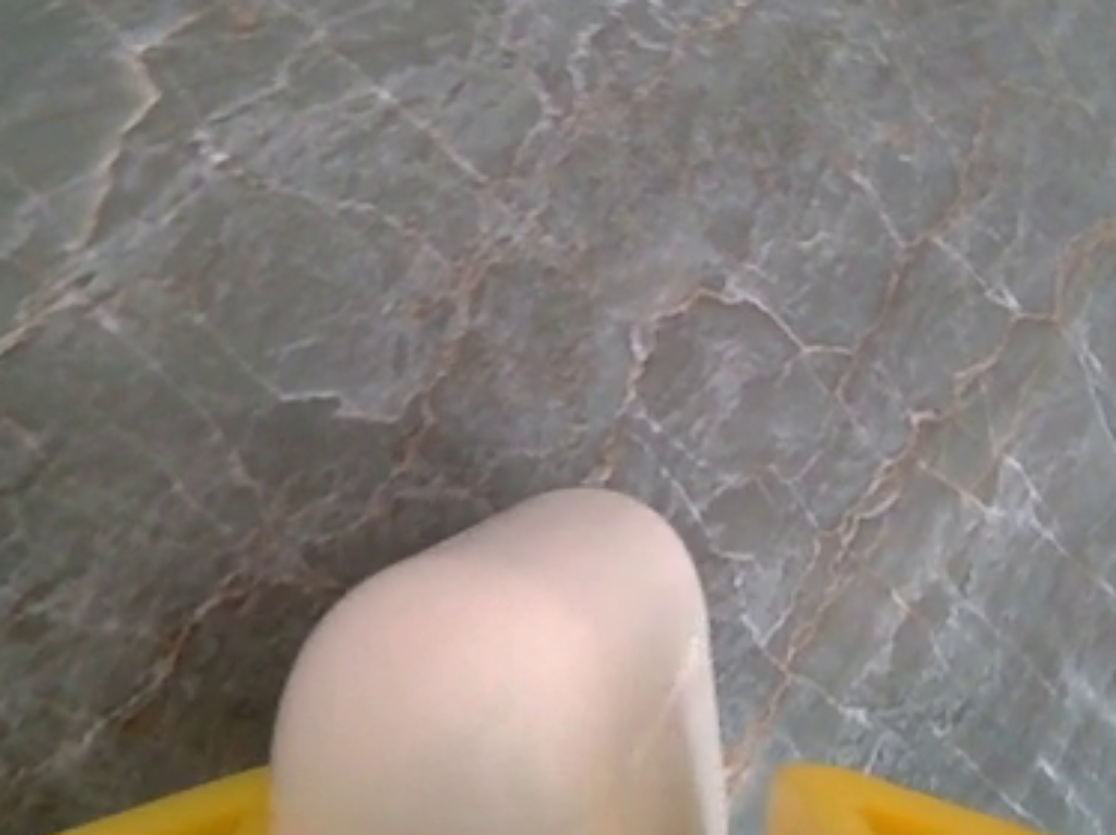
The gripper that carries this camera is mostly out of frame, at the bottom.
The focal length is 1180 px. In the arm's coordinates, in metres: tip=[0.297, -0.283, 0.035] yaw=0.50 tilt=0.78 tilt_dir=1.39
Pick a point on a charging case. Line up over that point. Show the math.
Charging case: pixel (493, 687)
Spot straight below the gripper: (552, 821)
Offset right in the picture ~ -0.016 m
Offset up in the picture ~ 0.013 m
Picture right, in the arm's axes = (cos(yaw), sin(yaw)) = (cos(0.50), sin(0.50)) = (0.878, 0.479)
Picture up, in the arm's axes = (-sin(yaw), cos(yaw)) = (-0.479, 0.878)
Move = offset right * picture right + offset up * picture up = -0.016 * (0.878, 0.479) + 0.013 * (-0.479, 0.878) = (-0.020, 0.004) m
New position = tip + move = (0.297, -0.283) + (-0.020, 0.004) = (0.277, -0.279) m
Distance to move = sqrt((-0.020)**2 + 0.004**2) = 0.02040 m
Already lined up (within 0.02 m)? 0.02040 >= 0.02, so no
